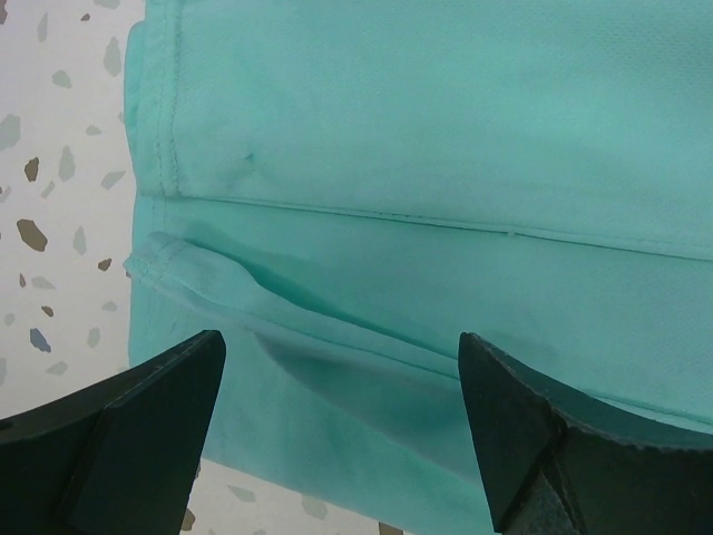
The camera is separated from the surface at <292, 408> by 19 cm.
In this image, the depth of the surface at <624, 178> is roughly 16 cm.
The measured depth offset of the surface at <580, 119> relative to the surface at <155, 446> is 6 cm.
